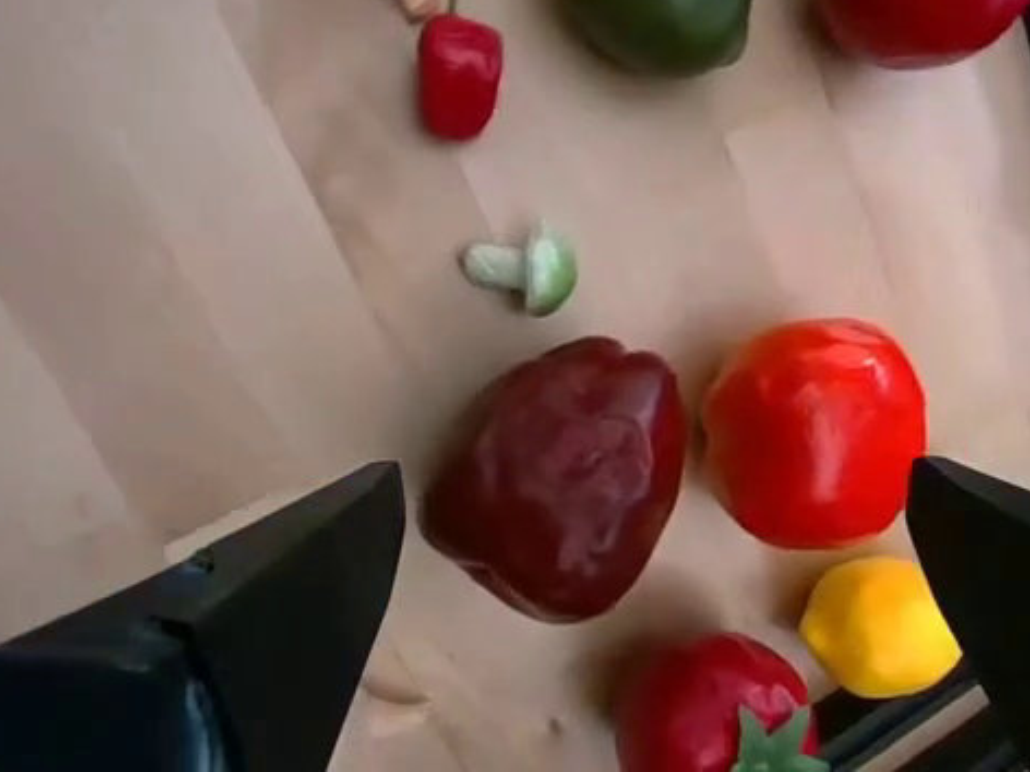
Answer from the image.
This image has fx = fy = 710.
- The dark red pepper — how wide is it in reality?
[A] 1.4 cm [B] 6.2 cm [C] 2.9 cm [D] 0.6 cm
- B
